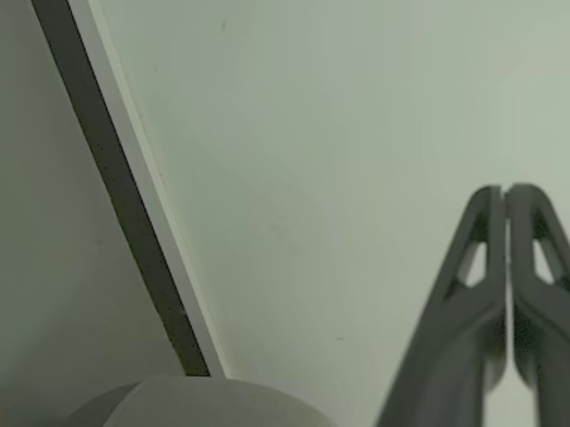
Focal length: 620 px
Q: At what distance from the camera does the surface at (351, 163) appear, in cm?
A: About 75.3 cm.
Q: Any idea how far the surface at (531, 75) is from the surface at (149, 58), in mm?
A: About 421 mm.
